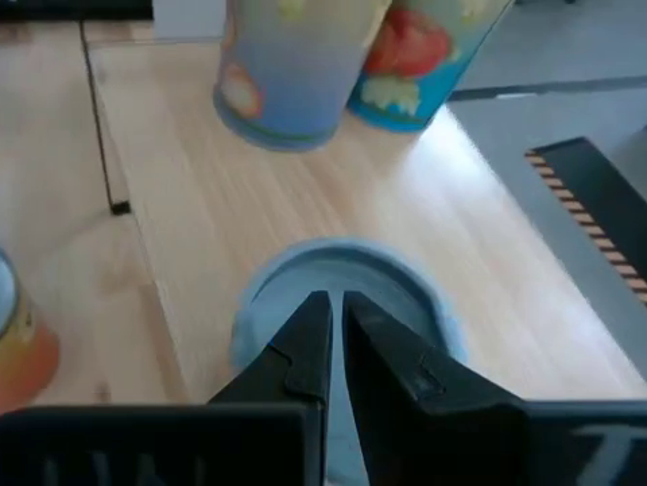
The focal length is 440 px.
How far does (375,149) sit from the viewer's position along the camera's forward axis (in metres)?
0.241

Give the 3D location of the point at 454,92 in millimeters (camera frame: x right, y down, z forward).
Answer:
(581, -667, 1981)

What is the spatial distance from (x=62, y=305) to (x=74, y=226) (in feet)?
0.208

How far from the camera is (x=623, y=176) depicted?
79.28 inches

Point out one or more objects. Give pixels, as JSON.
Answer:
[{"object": "can", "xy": [339, 292]}]

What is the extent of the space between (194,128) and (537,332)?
18.8cm

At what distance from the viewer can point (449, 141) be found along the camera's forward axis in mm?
264

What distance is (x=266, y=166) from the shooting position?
212mm

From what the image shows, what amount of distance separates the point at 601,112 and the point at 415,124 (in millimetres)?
2496

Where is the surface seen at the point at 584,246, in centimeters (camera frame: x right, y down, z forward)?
(97.5, 1.2, 168.7)

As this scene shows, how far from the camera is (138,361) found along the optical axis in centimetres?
28.4

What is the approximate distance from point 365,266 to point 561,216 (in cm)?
180.9

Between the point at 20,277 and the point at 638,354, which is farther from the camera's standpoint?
the point at 638,354

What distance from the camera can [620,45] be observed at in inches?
109.05

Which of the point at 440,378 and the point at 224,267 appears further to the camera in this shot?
the point at 224,267

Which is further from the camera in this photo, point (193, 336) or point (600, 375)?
point (600, 375)

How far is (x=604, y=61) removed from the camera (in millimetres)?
2590

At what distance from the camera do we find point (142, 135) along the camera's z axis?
0.198m
